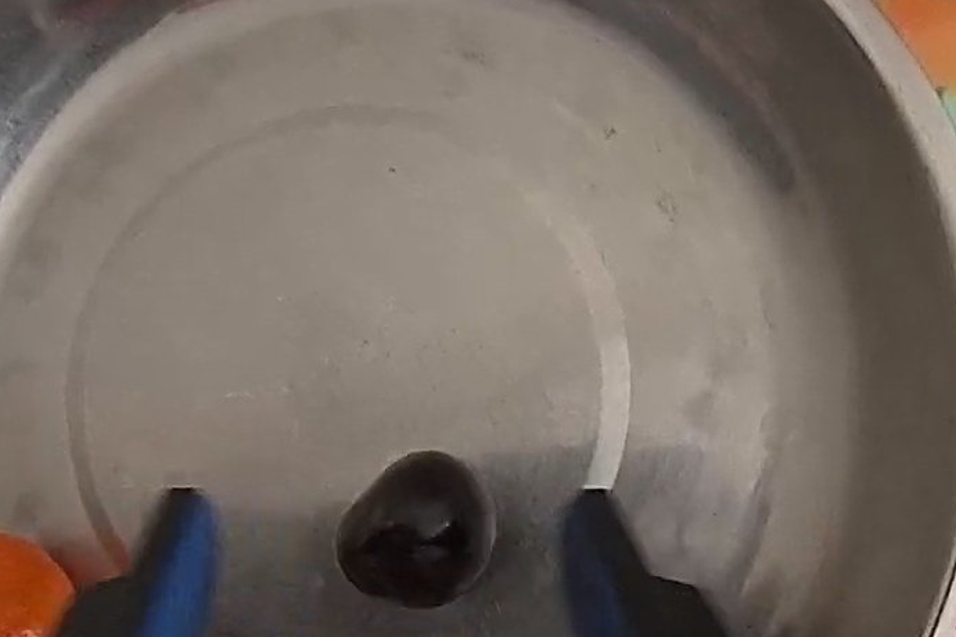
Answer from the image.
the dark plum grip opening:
2.7 cm.
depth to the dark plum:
12.9 cm.
